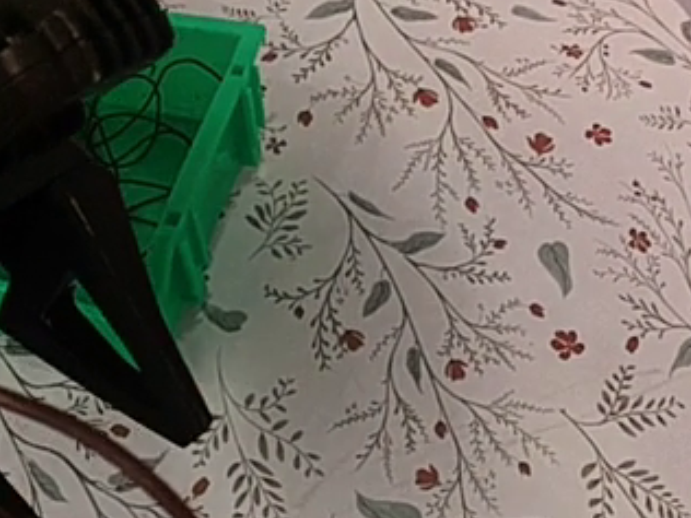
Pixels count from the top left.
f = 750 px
(1) Estimate depth: the point at (184, 344).
Solution: 0.364m.
(2) Estimate depth: the point at (484, 182).
Solution: 0.416m.
(3) Estimate depth: the point at (60, 466).
Solution: 0.331m.
(4) Estimate depth: the point at (530, 462).
Solution: 0.337m.
